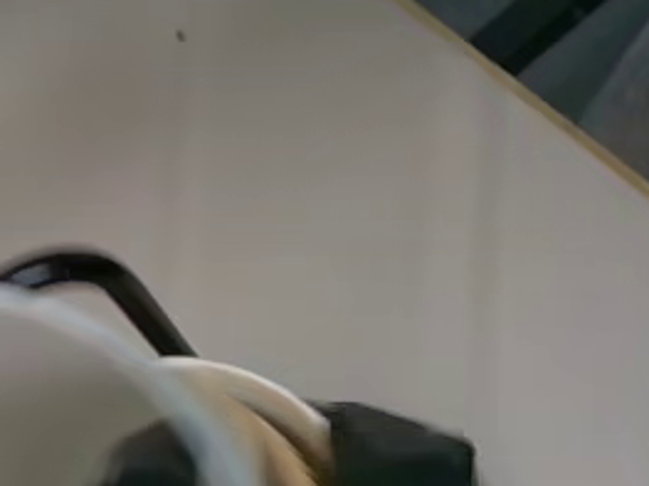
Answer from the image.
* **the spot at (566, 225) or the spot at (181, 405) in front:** the spot at (181, 405)
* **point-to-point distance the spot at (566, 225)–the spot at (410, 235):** 0.04 m
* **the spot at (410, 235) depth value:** 0.26 m
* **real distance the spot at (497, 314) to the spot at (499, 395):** 0.02 m
